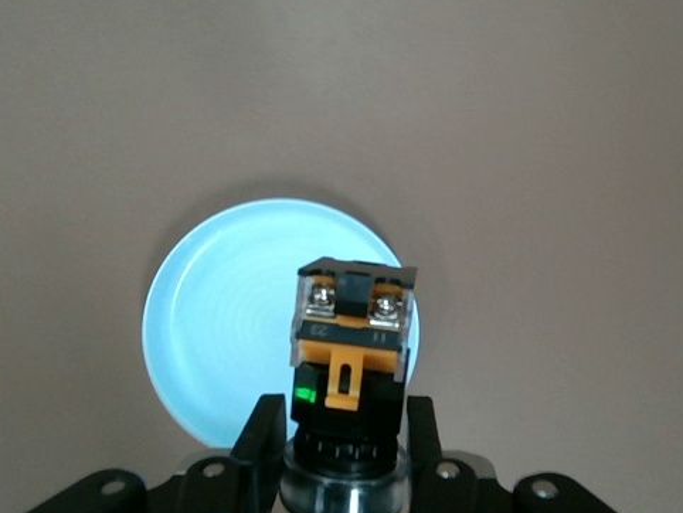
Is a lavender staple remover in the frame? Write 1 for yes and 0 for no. 0
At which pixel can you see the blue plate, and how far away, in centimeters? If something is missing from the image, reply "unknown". (226, 319), 39.0 cm
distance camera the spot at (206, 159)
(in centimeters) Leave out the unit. 37.4
